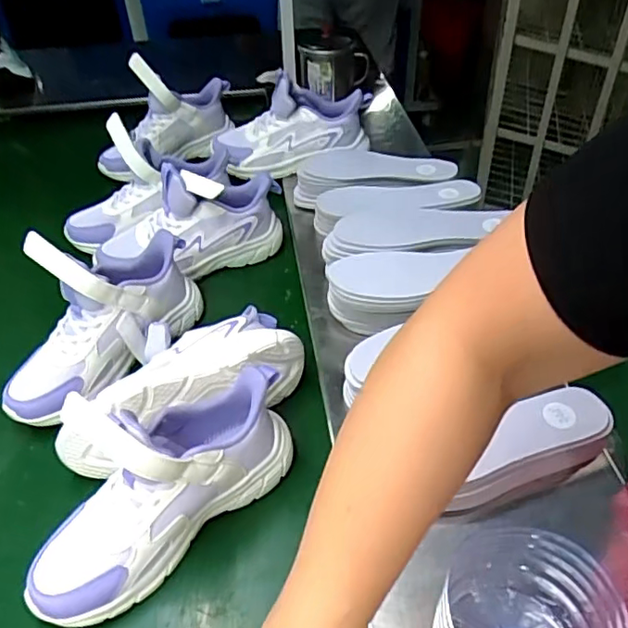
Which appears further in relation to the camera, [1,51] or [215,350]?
[1,51]

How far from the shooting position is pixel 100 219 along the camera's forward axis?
761 millimetres

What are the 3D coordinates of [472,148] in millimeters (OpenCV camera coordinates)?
(659, -686, 2414)

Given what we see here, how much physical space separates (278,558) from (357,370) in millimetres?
174

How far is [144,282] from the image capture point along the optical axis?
0.610 metres

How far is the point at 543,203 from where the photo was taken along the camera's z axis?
247 millimetres

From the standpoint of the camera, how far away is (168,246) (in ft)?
2.077

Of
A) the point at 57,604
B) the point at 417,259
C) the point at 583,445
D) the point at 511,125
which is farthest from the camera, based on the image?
the point at 511,125

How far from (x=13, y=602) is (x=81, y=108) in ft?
3.099

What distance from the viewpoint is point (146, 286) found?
61.0 centimetres

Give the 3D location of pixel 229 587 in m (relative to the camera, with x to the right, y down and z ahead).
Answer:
(-0.067, 0.218, 0.462)

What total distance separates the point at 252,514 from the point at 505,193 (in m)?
1.445

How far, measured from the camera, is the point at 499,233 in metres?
0.263

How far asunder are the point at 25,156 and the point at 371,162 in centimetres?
85.5

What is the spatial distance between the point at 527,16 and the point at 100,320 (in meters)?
1.761

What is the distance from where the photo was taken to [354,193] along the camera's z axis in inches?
29.70

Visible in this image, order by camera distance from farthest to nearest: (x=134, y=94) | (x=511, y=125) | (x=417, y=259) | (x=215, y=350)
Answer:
1. (x=511, y=125)
2. (x=134, y=94)
3. (x=417, y=259)
4. (x=215, y=350)

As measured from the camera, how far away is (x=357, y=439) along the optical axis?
27.9cm

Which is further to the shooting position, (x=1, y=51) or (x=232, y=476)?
(x=1, y=51)

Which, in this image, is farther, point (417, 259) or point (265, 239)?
point (265, 239)

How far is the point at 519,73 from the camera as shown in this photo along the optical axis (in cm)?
153.2

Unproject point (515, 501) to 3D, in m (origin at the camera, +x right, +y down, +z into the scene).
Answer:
(0.176, 0.164, 0.508)

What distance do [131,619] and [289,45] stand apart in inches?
32.95
